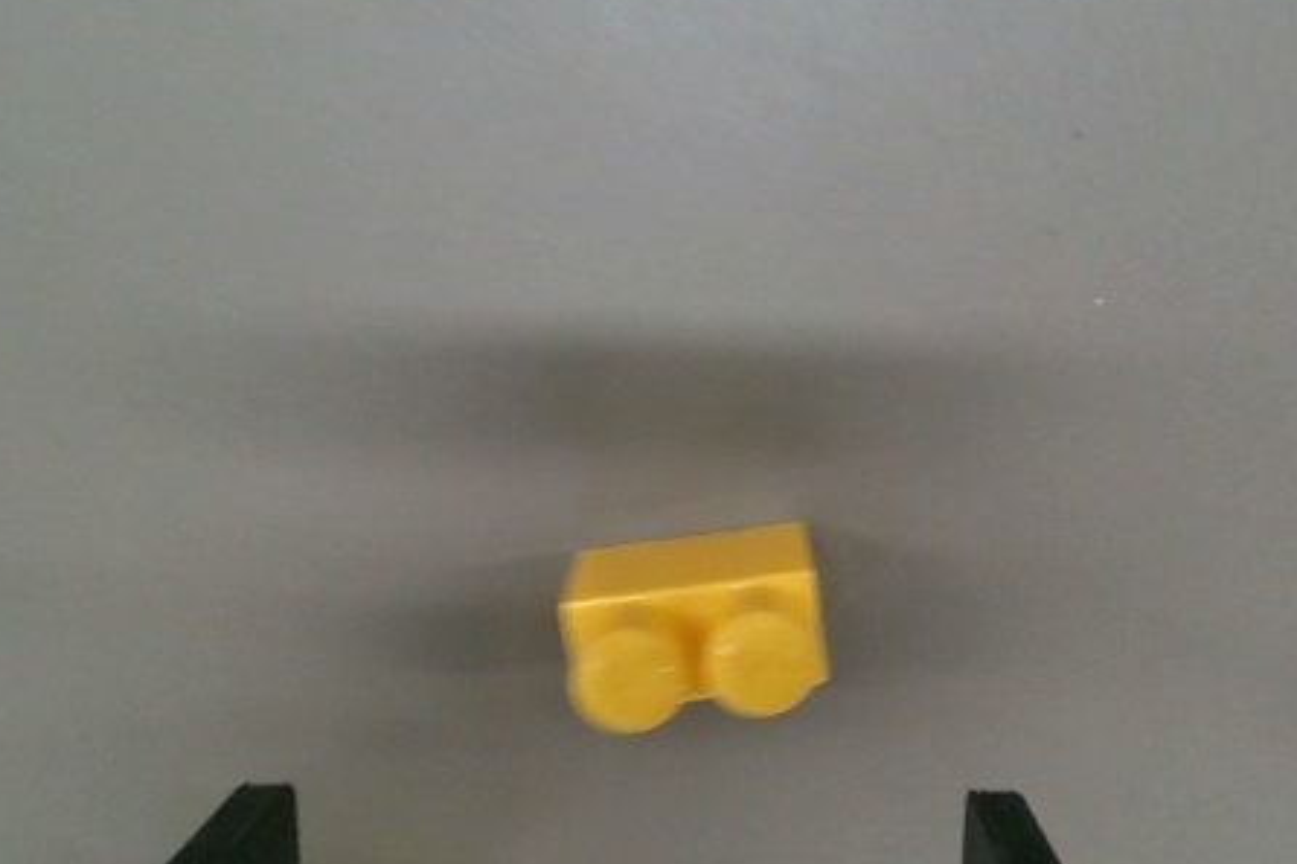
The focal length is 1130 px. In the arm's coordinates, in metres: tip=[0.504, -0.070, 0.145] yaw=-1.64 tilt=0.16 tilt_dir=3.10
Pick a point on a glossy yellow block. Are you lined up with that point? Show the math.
Glossy yellow block: at (681, 621)
Spot straight below the gripper: (665, 485)
Offset right in the picture ≈ 0.004 m
Offset up in the picture ≈ -0.021 m
Picture right, in the arm's axes = (cos(yaw), sin(yaw)) = (cos(-1.64), sin(-1.64)) = (-0.069, -0.998)
Picture up, in the arm's axes = (-sin(yaw), cos(yaw)) = (0.998, -0.069)
Move = offset right × picture right + offset up × picture up = 0.004 × (-0.069, -0.998) + (-0.021) × (0.998, -0.069) = (-0.021, -0.003) m
New position = tip + move = (0.504, -0.070) + (-0.021, -0.003) = (0.483, -0.073) m
Length of the move = √((-0.021)² + (-0.003)²) = 0.021 m
Lined up (within 0.02 m)? 0.021 ≥ 0.02, so no
